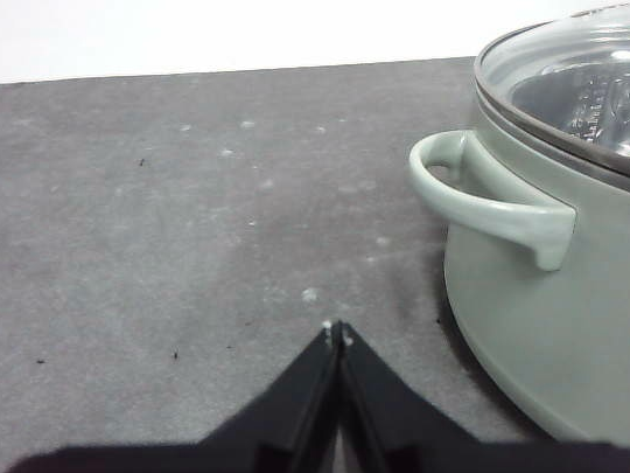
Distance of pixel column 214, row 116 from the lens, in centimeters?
around 59.1 cm
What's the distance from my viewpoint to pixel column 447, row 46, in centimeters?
around 73.9 cm
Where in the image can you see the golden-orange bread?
I'd need a view that shows the golden-orange bread, and this one doesn't.
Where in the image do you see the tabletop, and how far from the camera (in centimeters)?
column 167, row 211, 42.3 cm
